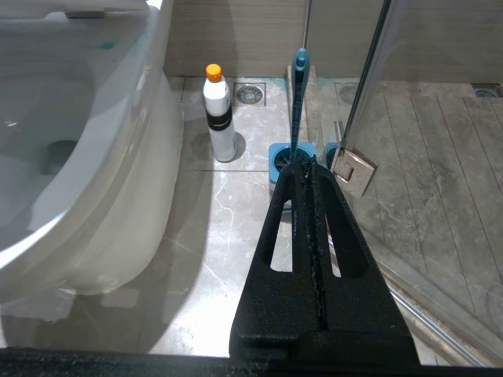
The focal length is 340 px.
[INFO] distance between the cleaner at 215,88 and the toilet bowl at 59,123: 295 millimetres
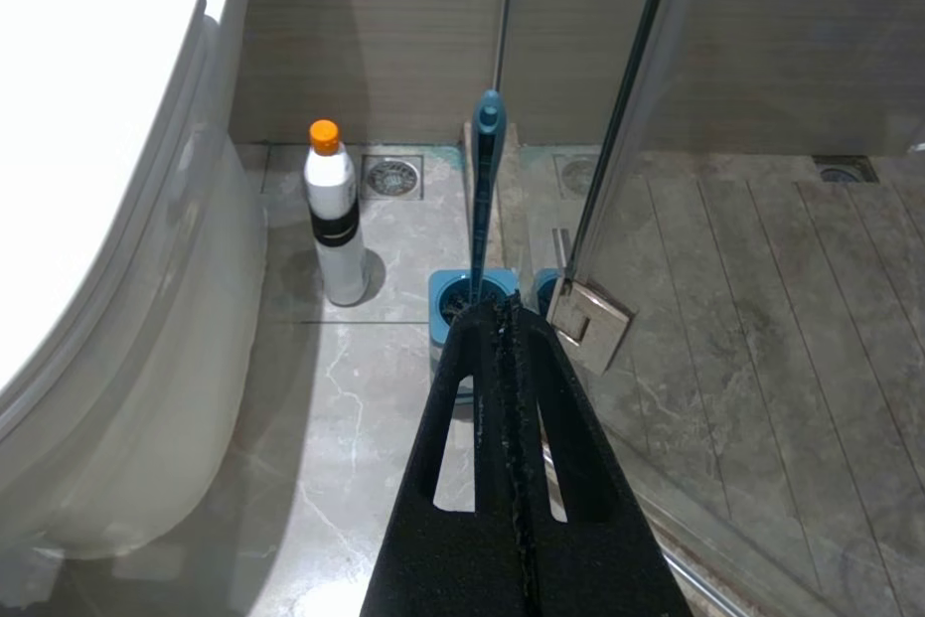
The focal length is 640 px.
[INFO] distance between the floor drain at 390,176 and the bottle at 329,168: 280 millimetres
